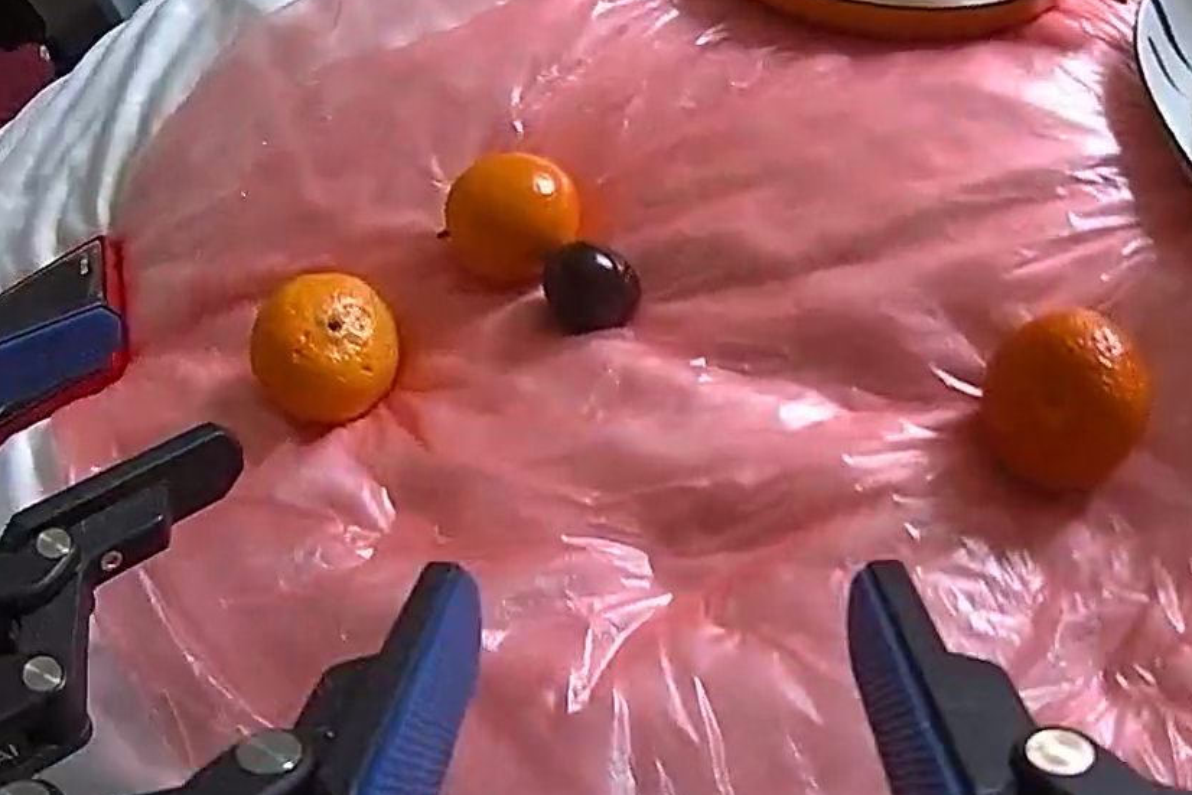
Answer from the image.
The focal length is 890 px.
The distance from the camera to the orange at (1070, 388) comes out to 0.197 m.
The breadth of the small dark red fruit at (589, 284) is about 0.027 m.
